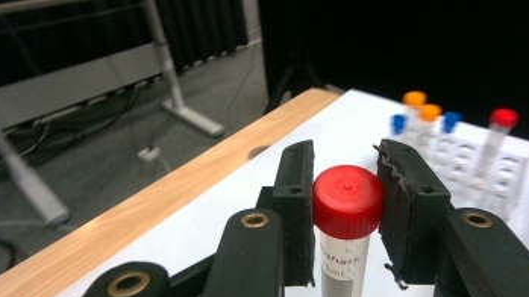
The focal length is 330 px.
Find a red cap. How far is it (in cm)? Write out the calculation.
Pixel: (347, 187)
Edges: (347, 165), (347, 238)
Apparent size = 238 - 165 = 73 px
True size ≈ 2.2 cm
Distance = focal length · true size / apparent size = 330 · 2.2 / 73 = 9.9 cm
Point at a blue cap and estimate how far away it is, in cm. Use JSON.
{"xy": [452, 115], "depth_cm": 36.0}
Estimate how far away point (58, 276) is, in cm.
36.1
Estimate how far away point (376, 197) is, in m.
0.092
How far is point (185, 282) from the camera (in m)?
0.064
